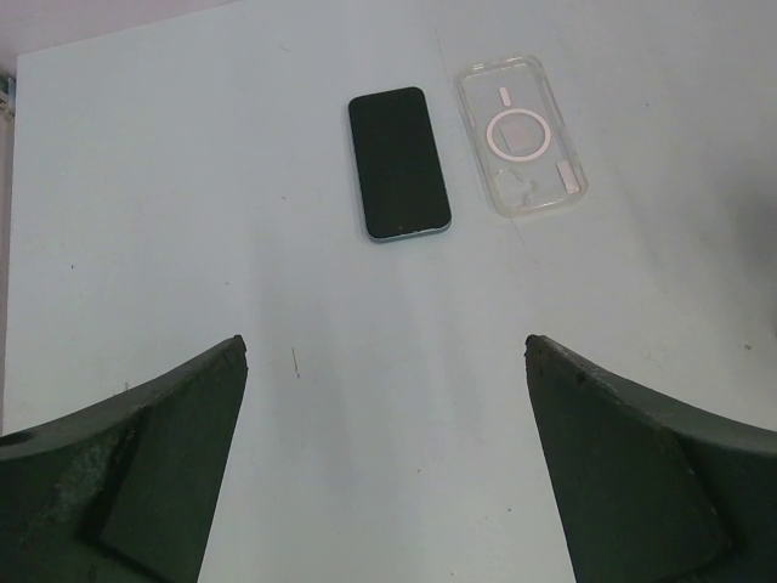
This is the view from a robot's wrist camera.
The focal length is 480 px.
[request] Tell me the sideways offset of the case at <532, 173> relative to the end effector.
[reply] Right by 12 centimeters.
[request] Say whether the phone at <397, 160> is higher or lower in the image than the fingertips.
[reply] Higher.
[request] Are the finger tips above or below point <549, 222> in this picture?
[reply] Below.
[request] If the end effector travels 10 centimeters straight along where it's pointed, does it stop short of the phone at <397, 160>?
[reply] Yes.
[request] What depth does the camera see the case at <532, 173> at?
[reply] 40 centimeters.
